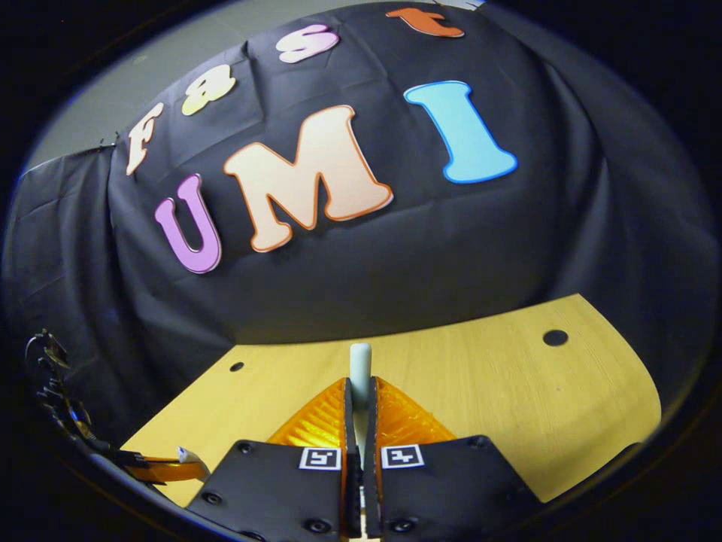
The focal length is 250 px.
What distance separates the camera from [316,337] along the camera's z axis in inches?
25.74

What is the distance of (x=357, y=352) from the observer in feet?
0.431

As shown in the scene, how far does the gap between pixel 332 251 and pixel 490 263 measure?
0.368m

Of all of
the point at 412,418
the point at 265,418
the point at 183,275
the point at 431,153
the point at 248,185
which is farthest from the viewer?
the point at 183,275

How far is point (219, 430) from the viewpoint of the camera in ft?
1.128

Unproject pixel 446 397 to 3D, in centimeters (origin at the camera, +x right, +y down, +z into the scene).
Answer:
(14.4, 23.9, 33.7)

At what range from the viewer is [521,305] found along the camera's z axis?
50.4cm

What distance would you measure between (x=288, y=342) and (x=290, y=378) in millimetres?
181

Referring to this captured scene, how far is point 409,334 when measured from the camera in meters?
0.573

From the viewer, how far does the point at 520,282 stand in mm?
488

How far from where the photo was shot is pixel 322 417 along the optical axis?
8.9 centimetres

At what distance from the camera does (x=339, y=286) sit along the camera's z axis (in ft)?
1.928

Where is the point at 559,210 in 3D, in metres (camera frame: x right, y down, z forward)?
(0.467, -0.167, 0.409)

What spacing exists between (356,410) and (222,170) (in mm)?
695

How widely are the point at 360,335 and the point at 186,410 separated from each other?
0.564 m

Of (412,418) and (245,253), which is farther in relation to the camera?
(245,253)

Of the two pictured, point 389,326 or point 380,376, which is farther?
point 389,326

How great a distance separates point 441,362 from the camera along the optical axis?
43.1cm

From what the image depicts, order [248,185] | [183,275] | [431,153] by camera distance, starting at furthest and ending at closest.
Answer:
[183,275]
[248,185]
[431,153]

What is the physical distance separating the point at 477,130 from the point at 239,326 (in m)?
0.907

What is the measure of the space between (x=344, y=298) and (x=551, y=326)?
1.638 ft

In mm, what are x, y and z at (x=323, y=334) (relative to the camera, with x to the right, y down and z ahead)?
(-104, 200, 645)

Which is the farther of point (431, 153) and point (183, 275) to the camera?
point (183, 275)
